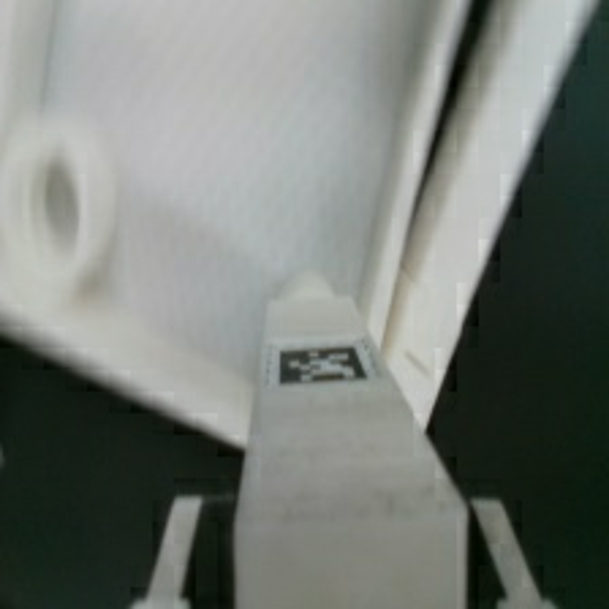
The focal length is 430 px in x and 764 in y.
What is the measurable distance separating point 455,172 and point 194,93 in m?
0.105

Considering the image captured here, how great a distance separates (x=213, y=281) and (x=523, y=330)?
139 millimetres

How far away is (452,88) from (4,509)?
0.226m

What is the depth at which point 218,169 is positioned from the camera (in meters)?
0.182

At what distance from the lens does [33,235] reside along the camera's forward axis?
17.3cm

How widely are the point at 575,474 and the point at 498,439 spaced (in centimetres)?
3.9

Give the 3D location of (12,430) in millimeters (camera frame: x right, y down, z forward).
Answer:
(-134, 33, 195)

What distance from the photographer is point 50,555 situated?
0.202 meters

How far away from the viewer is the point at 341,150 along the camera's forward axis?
182mm

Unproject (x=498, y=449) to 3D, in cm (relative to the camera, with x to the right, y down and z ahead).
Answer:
(8.9, 3.9, 20.1)

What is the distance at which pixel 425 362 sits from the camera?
165 mm

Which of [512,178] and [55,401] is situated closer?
[512,178]

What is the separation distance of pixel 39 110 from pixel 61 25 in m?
0.022

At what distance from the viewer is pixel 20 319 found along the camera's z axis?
17.1 centimetres

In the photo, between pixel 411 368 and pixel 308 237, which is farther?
pixel 308 237

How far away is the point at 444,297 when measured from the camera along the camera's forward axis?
0.532 ft

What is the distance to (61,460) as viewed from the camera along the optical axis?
19.7 cm

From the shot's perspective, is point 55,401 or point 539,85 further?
point 55,401

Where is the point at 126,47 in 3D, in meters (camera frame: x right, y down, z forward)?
(-0.074, -0.058, 0.176)

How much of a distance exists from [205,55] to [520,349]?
156mm

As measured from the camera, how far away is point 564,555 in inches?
8.17
